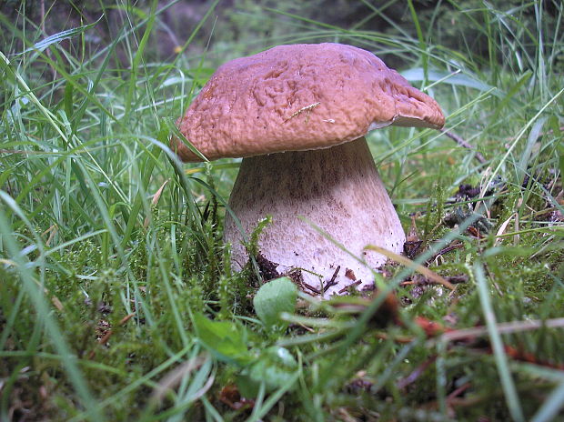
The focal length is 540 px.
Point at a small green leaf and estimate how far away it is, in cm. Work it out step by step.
Pixel: (223, 339)
Opposite edges: (194, 317), (250, 359)
Size in pixels = √((250 - 194)² + (359 - 317)²) = 70 px
Real size ≈ 2.4 cm
Distance from the camera = focal length × real size / size in pixels = 540 × 2.4 / 70 = 18.5 cm
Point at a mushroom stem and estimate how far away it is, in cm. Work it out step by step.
Pixel: (324, 205)
Opposite edges: (231, 194), (404, 234)
Size in pixels = √((404 - 231)² + (234 - 194)²) = 178 px
Real size ≈ 9.1 cm
Distance from the camera = focal length × real size / size in pixels = 540 × 9.1 / 178 = 27.6 cm
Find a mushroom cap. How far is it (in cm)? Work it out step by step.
Pixel: (300, 103)
Opposite edges: (178, 121), (435, 101)
Size in pixels = √((435 - 178)² + (121 - 101)²) = 258 px
Real size ≈ 11.5 cm
Distance from the camera = focal length × real size / size in pixels = 540 × 11.5 / 258 = 24.1 cm
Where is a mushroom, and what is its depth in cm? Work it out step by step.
Pixel: (307, 156)
Opposite edges: (276, 47), (346, 289)
Size in pixels = √((346 - 276)² + (289 - 47)²) = 252 px
Real size ≈ 12.2 cm
Distance from the camera = focal length × real size / size in pixels = 540 × 12.2 / 252 = 26.1 cm
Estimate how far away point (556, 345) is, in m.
0.167
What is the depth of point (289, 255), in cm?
27.1
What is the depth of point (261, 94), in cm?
24.1
